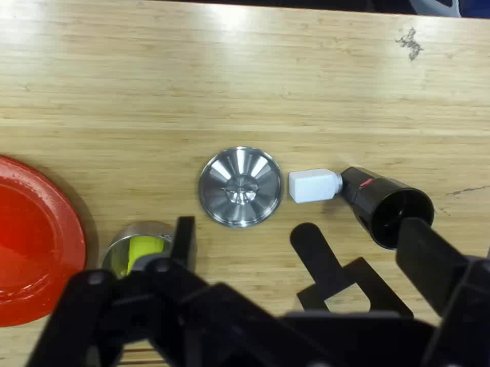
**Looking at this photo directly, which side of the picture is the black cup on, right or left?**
Right

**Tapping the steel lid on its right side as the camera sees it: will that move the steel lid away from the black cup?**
Yes

